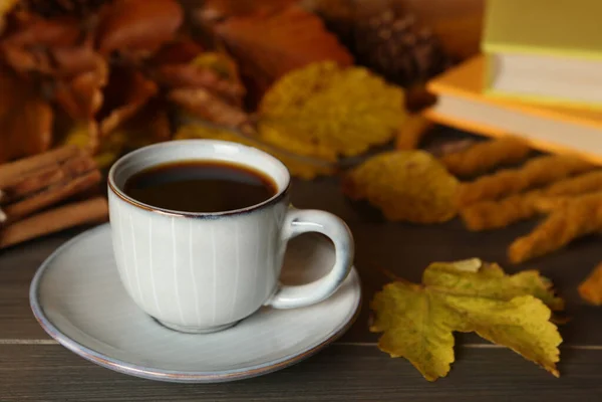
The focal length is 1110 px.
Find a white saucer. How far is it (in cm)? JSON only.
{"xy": [168, 353], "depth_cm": 48.6}
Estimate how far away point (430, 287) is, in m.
0.549
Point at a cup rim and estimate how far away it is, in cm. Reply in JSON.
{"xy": [188, 213], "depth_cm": 47.1}
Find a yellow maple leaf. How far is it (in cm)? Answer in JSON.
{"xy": [467, 313], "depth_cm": 53.1}
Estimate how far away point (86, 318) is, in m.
0.507
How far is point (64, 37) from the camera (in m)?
0.707
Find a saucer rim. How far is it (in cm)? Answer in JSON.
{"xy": [174, 373], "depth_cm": 46.4}
